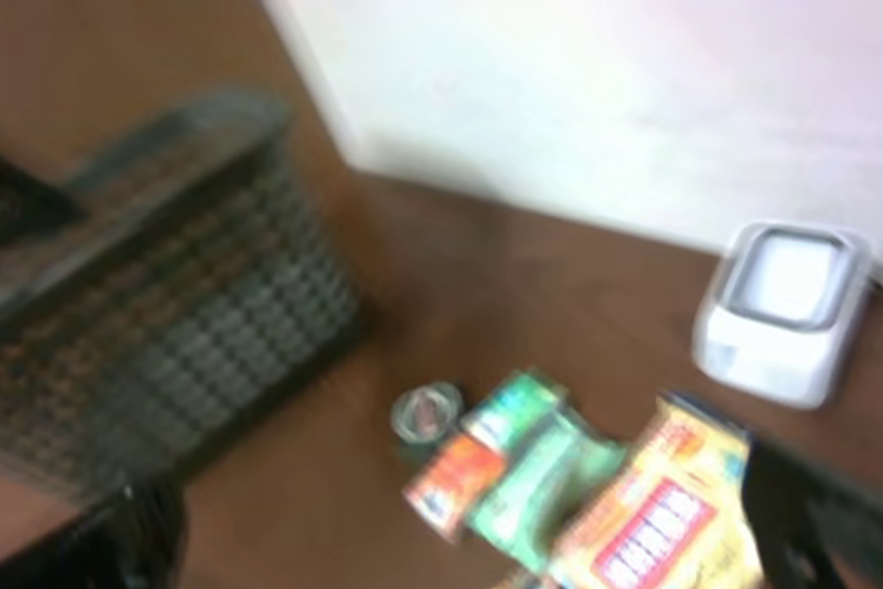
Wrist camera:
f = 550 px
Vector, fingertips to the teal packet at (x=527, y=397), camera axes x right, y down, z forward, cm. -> 6.9, 5.1, 38.4
